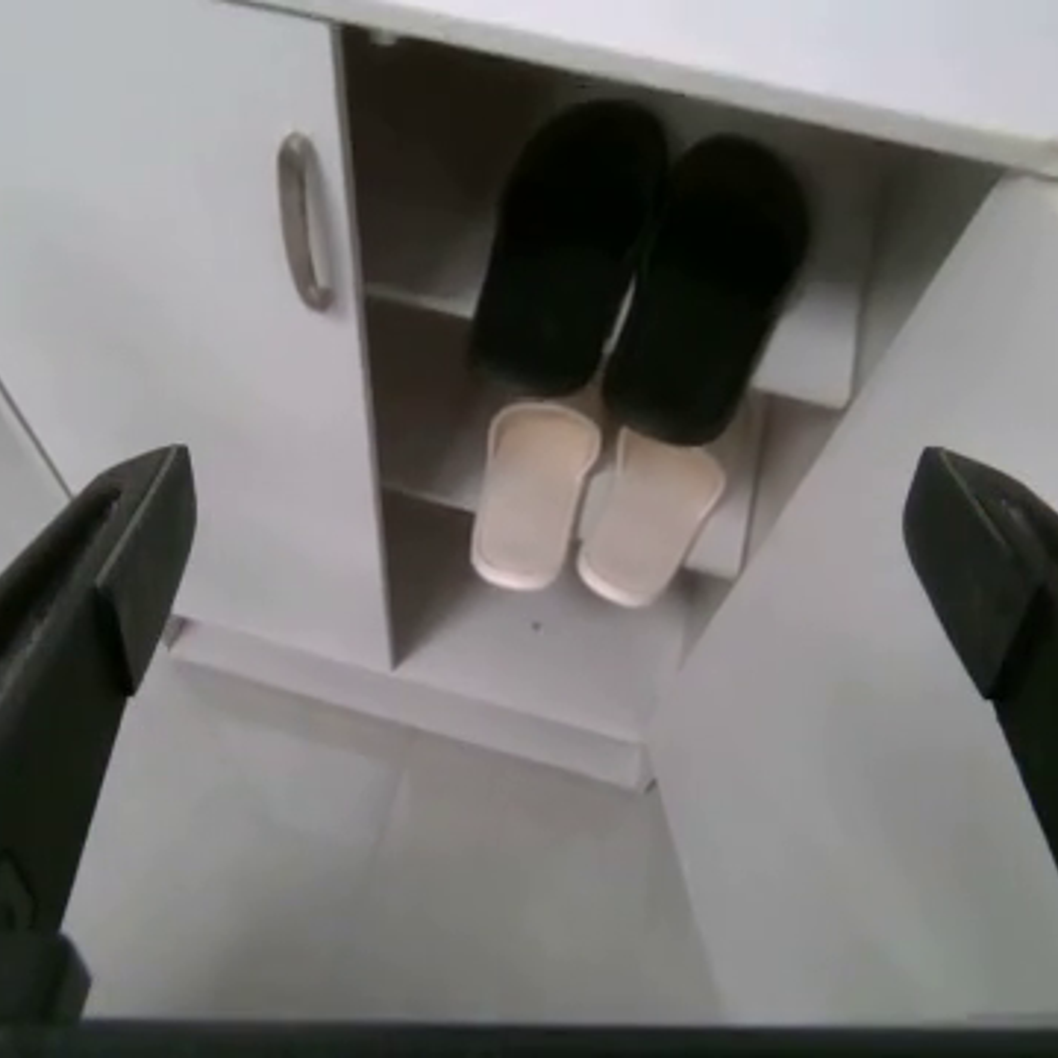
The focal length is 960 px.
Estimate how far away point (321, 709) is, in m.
1.129
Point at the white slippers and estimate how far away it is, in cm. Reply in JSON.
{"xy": [533, 501], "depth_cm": 80.7}
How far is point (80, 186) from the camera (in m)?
0.488
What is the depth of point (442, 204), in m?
0.658
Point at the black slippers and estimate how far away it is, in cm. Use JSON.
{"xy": [630, 251], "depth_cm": 62.4}
